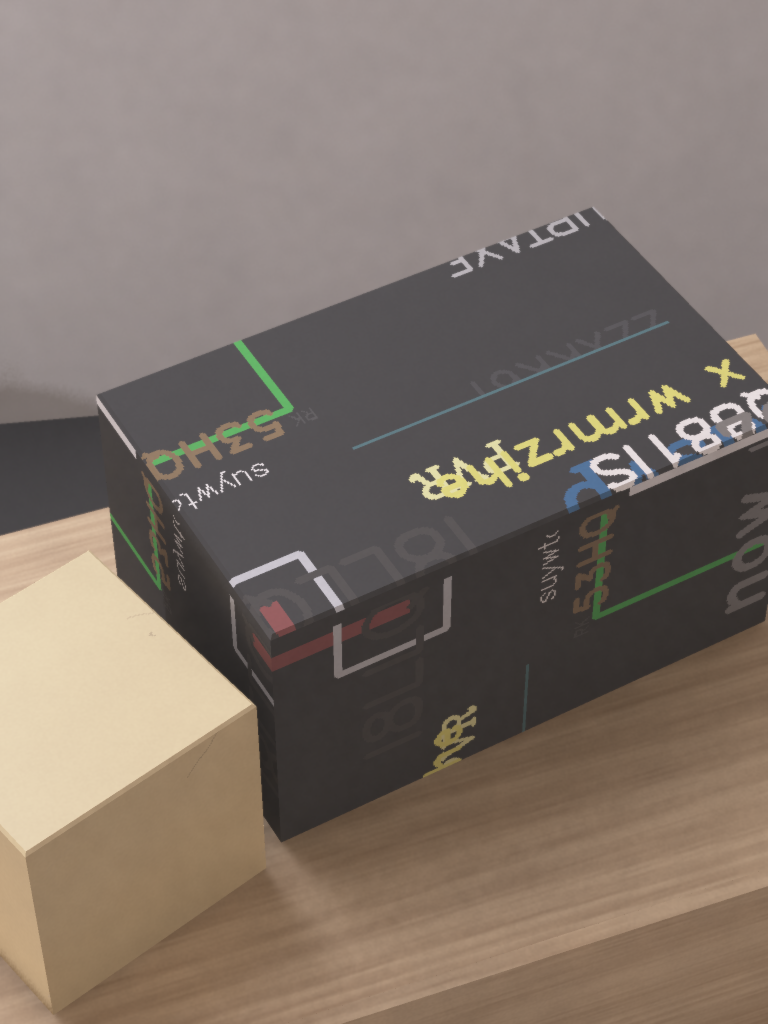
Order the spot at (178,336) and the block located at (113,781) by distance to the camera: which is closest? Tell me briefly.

The block located at (113,781) is the nearer one.

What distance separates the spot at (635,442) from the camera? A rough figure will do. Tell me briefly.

Depth: 53 cm.

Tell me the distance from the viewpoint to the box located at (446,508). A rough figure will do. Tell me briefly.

It's roughly 51 cm from the lens.

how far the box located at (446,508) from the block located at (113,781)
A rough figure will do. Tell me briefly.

Best guess: 9 cm.

